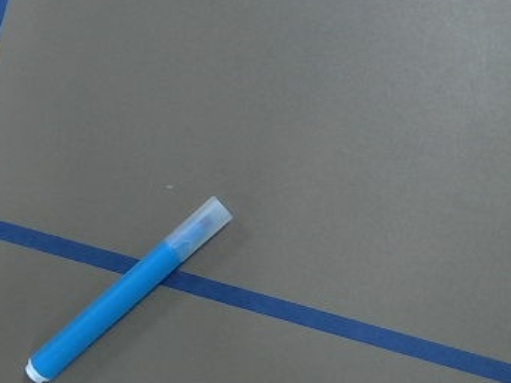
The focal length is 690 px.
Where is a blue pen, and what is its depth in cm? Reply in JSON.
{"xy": [210, 218], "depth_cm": 35.1}
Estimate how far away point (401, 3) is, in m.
0.361
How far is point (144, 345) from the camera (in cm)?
35.8
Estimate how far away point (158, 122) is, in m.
0.367
